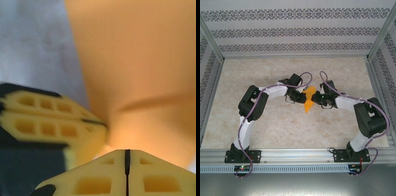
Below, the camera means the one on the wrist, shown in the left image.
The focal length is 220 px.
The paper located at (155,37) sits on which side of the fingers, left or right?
right
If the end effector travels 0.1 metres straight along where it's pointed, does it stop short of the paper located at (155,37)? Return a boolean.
false
